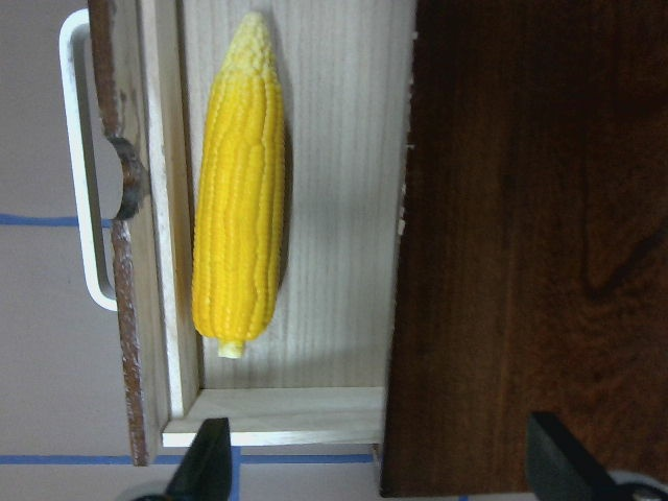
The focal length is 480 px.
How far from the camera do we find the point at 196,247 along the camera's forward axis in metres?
0.285

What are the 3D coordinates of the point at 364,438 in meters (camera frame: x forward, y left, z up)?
(0.294, -0.017, -0.113)

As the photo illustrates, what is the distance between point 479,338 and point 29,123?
394mm

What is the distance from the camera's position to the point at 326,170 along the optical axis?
11.98 inches

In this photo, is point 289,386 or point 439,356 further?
point 289,386

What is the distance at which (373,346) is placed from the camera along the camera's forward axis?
1.094 feet

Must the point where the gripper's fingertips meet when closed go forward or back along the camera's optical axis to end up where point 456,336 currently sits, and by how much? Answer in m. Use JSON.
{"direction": "forward", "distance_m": 0.078}

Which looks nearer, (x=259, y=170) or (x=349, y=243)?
(x=259, y=170)

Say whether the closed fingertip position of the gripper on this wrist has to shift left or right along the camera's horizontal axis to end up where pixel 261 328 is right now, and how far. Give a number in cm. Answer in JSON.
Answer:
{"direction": "left", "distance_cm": 5.8}

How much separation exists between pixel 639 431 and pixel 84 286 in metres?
0.433

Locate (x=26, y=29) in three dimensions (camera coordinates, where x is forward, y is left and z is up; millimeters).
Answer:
(385, 248, 178)

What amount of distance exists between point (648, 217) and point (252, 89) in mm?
212

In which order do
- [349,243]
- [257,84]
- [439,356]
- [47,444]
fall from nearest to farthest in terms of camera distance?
1. [439,356]
2. [257,84]
3. [349,243]
4. [47,444]

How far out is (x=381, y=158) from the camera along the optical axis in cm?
30.3

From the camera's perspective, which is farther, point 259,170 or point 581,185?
point 259,170

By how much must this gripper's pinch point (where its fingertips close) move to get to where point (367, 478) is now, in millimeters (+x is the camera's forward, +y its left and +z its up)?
(342, -20, -177)

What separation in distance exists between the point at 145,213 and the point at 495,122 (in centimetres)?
18.0

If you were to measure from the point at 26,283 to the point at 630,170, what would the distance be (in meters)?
0.467

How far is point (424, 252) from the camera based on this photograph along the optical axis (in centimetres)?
22.6

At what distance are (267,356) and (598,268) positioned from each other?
0.210 m

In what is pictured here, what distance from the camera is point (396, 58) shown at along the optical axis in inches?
11.36

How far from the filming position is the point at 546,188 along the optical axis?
22.4 centimetres

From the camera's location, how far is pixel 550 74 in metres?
0.212

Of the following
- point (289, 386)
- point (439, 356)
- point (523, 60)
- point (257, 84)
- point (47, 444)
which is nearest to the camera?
point (523, 60)

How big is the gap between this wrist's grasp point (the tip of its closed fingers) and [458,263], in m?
0.098

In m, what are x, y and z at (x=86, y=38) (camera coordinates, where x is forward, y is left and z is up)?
(0.256, 0.133, 0.114)

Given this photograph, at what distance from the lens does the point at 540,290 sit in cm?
23.6
